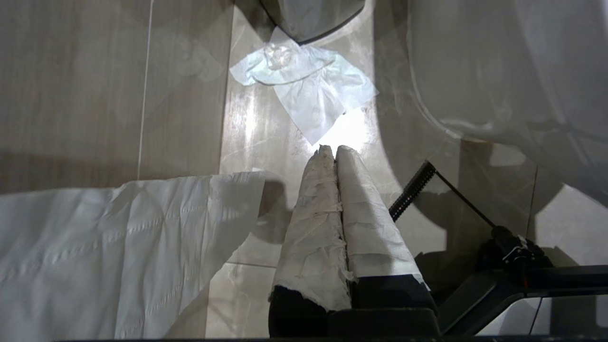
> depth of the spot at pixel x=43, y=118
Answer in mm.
208 mm from the camera.
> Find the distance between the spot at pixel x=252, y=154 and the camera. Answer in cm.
60.6 cm from the camera.
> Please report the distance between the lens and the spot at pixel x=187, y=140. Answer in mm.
455 mm or so.
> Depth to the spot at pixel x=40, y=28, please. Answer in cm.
The spot at pixel x=40, y=28 sits about 19.6 cm away.
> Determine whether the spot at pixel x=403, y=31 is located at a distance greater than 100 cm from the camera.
No
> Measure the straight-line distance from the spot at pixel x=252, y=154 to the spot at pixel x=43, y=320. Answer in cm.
They're about 51.6 cm apart.
